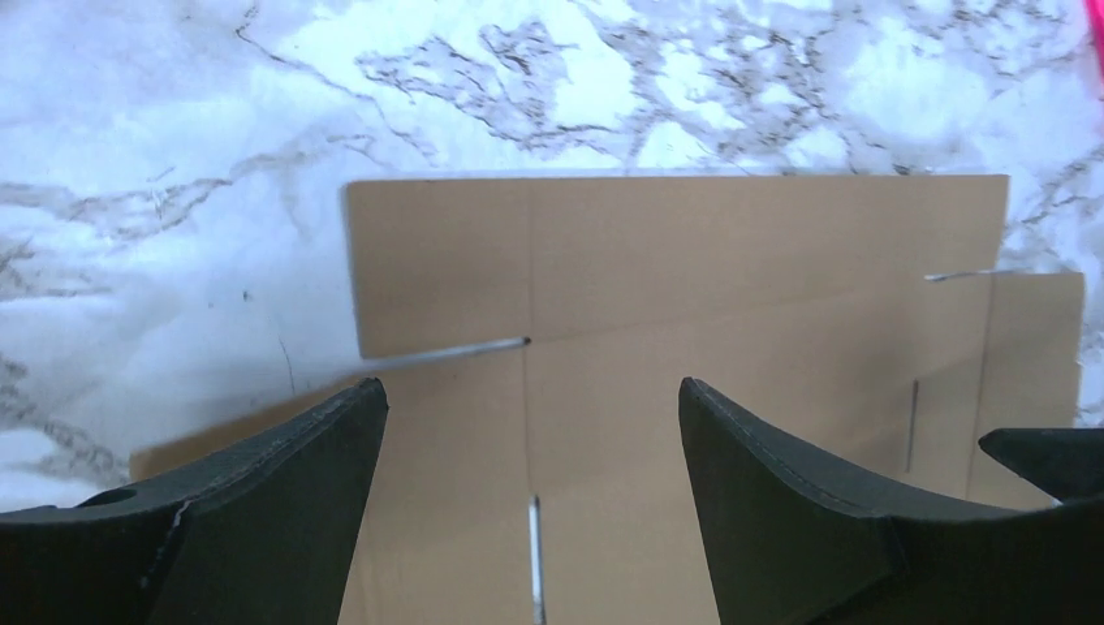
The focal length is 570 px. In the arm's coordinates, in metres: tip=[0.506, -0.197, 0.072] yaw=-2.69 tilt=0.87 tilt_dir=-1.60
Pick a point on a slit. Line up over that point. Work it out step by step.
Slit: at (534, 500)
Going straight down, the gripper lands at: (459, 355)
Offset right in the image ≈ 0.029 m
Offset up in the image ≈ -0.061 m
Image right, in the arm's axes = (cos(yaw), sin(yaw)) = (cos(-2.69), sin(-2.69)) = (-0.900, -0.436)
Image up, in the arm's axes = (-sin(yaw), cos(yaw)) = (0.436, -0.900)
Move = offset right * image right + offset up * image up = 0.029 * (-0.900, -0.436) + (-0.061) * (0.436, -0.900) = (-0.053, 0.042) m
Target = tip + move = (0.506, -0.197) + (-0.053, 0.042) = (0.453, -0.155) m
Distance to move = sqrt((-0.053)^2 + 0.042^2) = 0.068 m
Lined up already (within 0.02 m)? 0.068 >= 0.02, so no
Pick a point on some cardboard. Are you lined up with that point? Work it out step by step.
Cardboard: at (741, 283)
Going straight down, the gripper lands at: (459, 355)
Offset right in the image ≈ 0.133 m
Offset up in the image ≈ 0.021 m
Image right, in the arm's axes = (cos(yaw), sin(yaw)) = (cos(-2.69), sin(-2.69)) = (-0.900, -0.436)
Image up, in the arm's axes = (-sin(yaw), cos(yaw)) = (0.436, -0.900)
Move = offset right * image right + offset up * image up = 0.133 * (-0.900, -0.436) + 0.021 * (0.436, -0.900) = (-0.111, -0.077) m
Target = tip + move = (0.506, -0.197) + (-0.111, -0.077) = (0.395, -0.274) m
Distance to move = sqrt((-0.111)^2 + (-0.077)^2) = 0.135 m
Lined up (within 0.02 m)? 0.135 >= 0.02, so no
